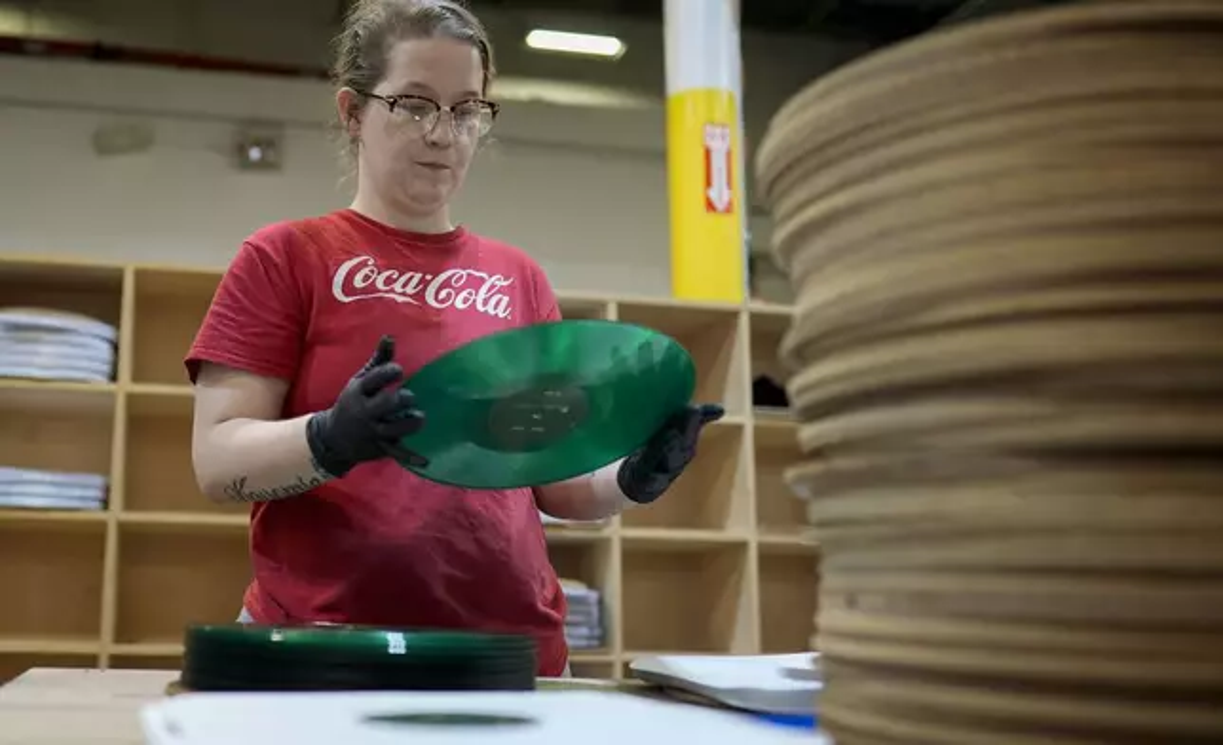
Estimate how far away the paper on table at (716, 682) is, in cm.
87.8
